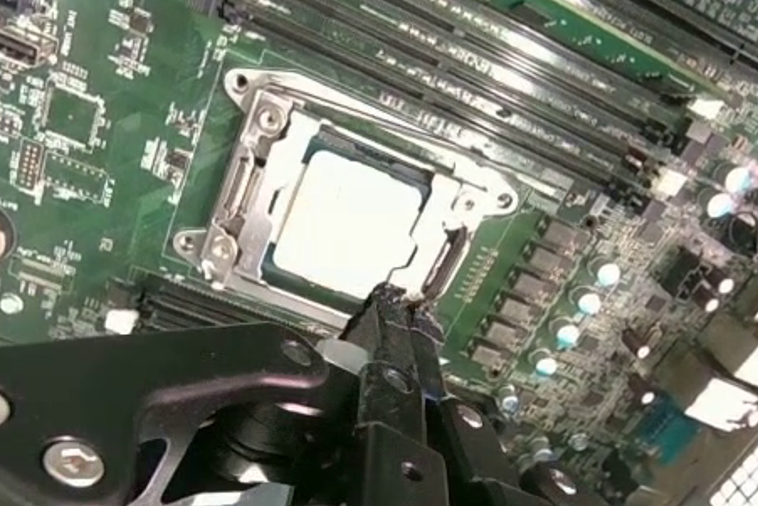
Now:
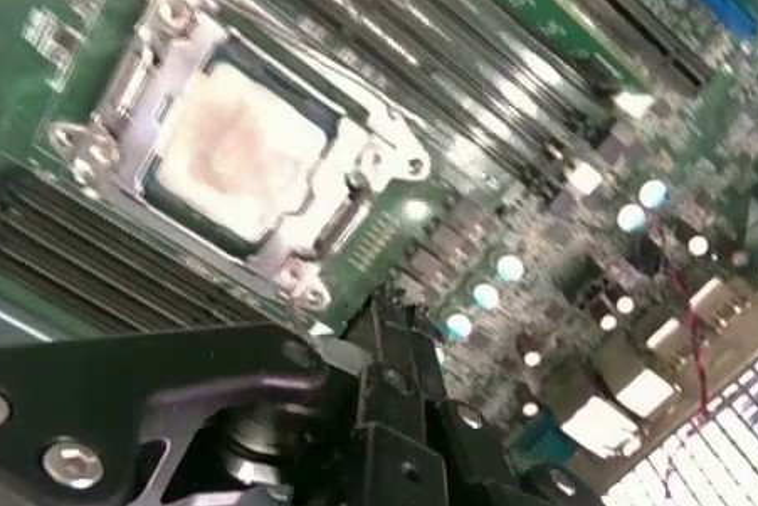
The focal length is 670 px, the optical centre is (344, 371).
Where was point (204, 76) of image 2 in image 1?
[303, 166]
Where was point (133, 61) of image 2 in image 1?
[240, 167]
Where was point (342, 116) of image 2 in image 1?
[433, 173]
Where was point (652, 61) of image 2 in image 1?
[719, 61]
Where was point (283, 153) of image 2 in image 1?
[384, 217]
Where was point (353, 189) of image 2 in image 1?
[451, 233]
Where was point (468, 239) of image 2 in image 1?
[564, 256]
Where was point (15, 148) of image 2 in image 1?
[146, 261]
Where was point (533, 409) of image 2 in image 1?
[650, 396]
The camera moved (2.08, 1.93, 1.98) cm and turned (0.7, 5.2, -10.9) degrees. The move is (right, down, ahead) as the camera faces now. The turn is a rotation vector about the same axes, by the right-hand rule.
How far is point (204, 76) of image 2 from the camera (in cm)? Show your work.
Match in image 1: (303, 166)
Lens distortion: small
Corrected for the turn = (303, 166) rotated by (-0.7, -5.2, 10.9) degrees = (281, 164)
Disparity in y = 164 − 76 = 88 px
Pixels from centre = 164 − 371 = -207 px
Depth = (focal length × move down − pixels from centre × move ahead) ÷ disparity = (670 × 1.93 − (-207) × 1.98) ÷ 88 = (1293.1 − (-409.86)) ÷ 88 = 1702.96 ÷ 88 = 19.4 cm
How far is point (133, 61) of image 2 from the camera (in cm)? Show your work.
Match in image 1: (240, 167)
Lens distortion: small
Corrected for the turn = (240, 167) rotated by (-0.7, -5.2, 10.9) degrees = (218, 151)
Disparity in y = 151 − 61 = 90 px
Pixels from centre = 151 − 371 = -220 px
Depth = (focal length × move down − pixels from centre × move ahead) ÷ disparity = (670 × 1.93 − (-220) × 1.98) ÷ 90 = (1293.1 − (-435.6)) ÷ 90 = 1728.7 ÷ 90 = 19.2 cm
